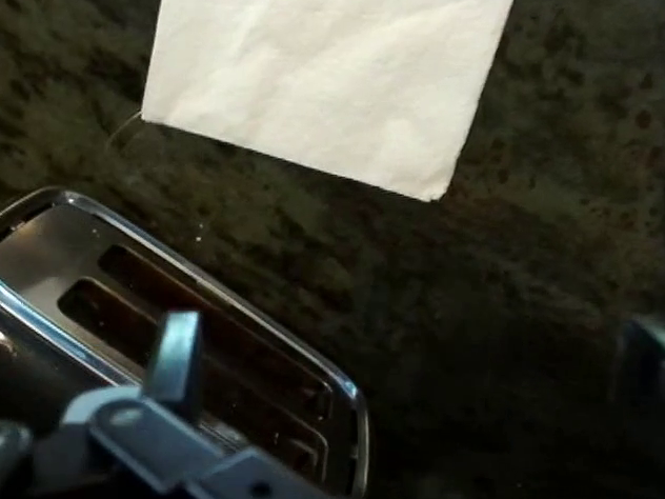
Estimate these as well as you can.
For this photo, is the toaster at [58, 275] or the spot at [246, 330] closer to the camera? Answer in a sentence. The toaster at [58, 275] is closer to the camera.
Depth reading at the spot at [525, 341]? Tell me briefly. 431 millimetres, roughly.
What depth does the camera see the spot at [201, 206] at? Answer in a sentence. That's 418 millimetres.
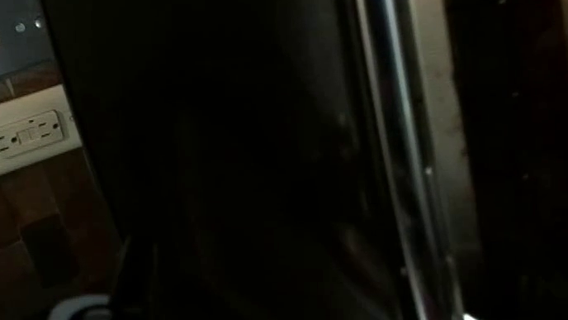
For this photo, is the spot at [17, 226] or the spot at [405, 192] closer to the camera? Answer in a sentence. The spot at [405, 192] is closer to the camera.
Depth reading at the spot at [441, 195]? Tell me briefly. 142 millimetres, roughly.
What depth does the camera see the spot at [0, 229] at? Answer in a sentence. That's 628 millimetres.
